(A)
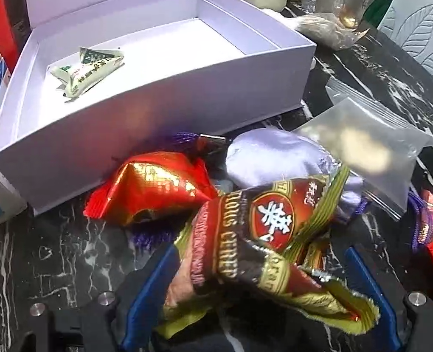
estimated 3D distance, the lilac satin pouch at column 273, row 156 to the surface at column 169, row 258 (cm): 7.0
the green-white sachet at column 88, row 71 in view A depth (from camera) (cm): 21.3
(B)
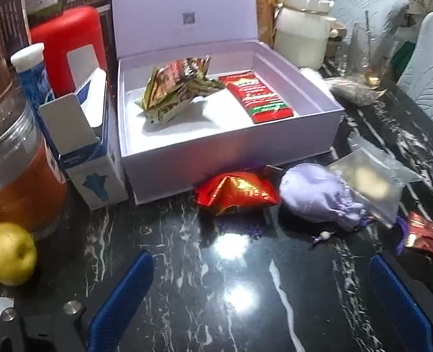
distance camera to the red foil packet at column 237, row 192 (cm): 20.7
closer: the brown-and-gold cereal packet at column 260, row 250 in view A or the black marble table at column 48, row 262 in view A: brown-and-gold cereal packet
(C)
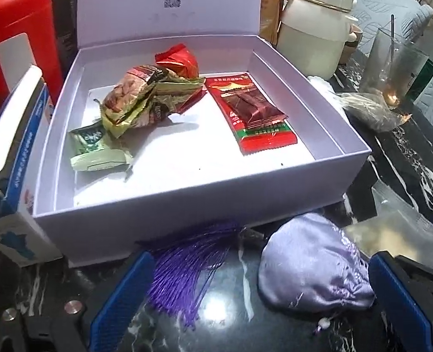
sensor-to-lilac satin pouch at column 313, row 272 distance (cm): 12.9
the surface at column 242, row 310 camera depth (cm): 14.5
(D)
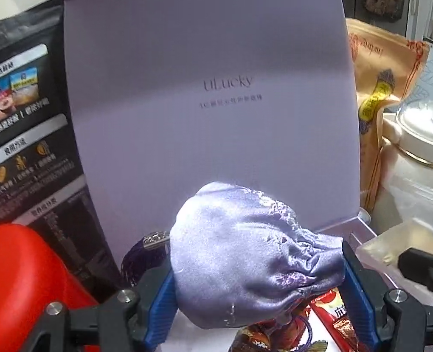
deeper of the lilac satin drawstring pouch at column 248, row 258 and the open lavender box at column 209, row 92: open lavender box
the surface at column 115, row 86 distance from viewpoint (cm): 15.7
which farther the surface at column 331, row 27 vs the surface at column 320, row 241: surface at column 331, row 27
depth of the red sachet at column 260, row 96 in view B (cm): 33.7
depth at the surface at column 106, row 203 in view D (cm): 17.4
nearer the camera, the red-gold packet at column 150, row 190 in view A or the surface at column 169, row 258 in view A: surface at column 169, row 258 in view A
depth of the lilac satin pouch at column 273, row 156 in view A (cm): 12.8
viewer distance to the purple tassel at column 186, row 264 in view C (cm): 15.6
